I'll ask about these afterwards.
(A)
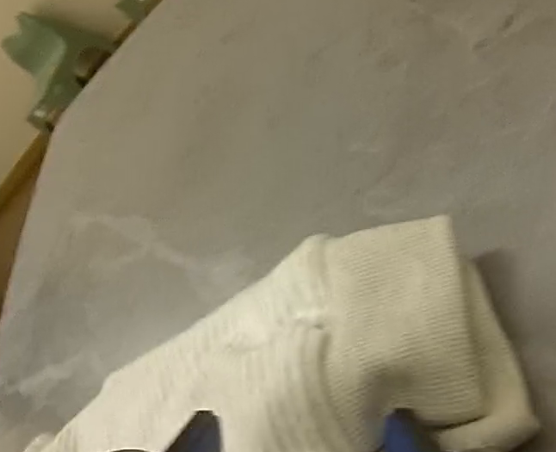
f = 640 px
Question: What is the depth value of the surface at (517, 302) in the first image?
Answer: 4.8 inches

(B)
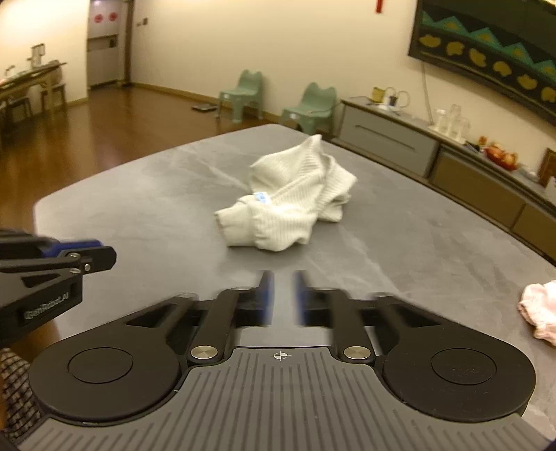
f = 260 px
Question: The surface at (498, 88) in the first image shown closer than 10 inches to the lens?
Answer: yes

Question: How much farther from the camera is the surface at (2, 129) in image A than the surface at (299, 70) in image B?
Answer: 34.4 inches

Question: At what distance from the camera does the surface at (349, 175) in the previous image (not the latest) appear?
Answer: 7.2 inches

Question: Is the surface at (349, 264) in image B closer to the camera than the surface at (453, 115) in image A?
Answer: no

